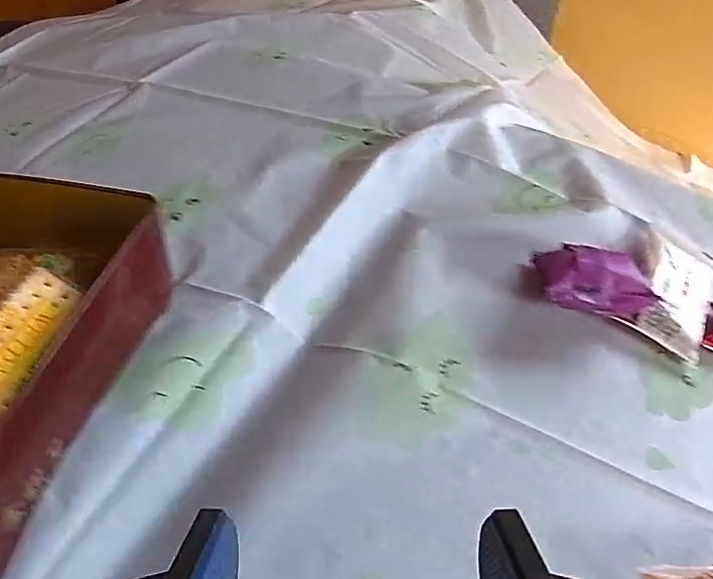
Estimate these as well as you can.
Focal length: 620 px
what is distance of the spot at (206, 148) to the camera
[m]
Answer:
0.395 meters
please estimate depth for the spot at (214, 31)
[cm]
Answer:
54.0 centimeters
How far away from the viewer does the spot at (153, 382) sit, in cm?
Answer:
25.4 centimeters
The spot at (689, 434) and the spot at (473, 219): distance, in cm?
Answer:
16.4 centimeters
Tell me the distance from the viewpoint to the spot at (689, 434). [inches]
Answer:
9.8 inches
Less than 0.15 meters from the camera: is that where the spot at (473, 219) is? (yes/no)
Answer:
no
